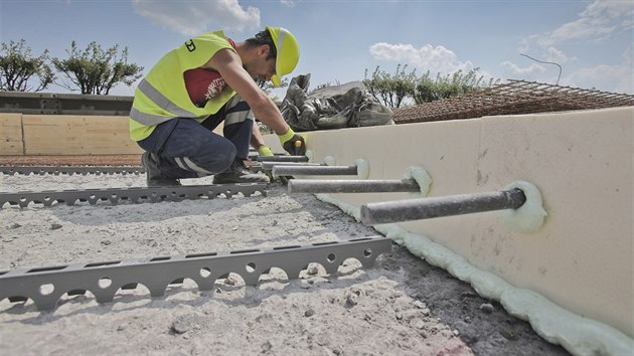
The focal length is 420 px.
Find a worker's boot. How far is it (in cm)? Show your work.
Pixel: (239, 175)
Edge pixels: (214, 174), (268, 177)
Apparent span = √((268 - 214)² + (177 - 174)²) = 54 px
Real span ≈ 28.1 cm
Distance = focal length · real span / apparent span = 420 · 28.1 / 54 = 218.6 cm
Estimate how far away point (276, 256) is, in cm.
102.5
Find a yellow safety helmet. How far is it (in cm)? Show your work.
Pixel: (284, 52)
Edge pixels: (279, 85), (283, 27)
Apparent span = √((283 - 279)² + (85 - 27)²) = 58 px
Real span ≈ 27.2 cm
Distance = focal length · real span / apparent span = 420 · 27.2 / 58 = 197.0 cm
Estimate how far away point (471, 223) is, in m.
1.057
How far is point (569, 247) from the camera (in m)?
0.848
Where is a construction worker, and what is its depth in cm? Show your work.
Pixel: (210, 103)
Edge pixels: (144, 165), (293, 36)
Apparent span = √((293 - 144)² + (165 - 36)²) = 197 px
Real span ≈ 88.9 cm
Distance = focal length · real span / apparent span = 420 · 88.9 / 197 = 189.5 cm
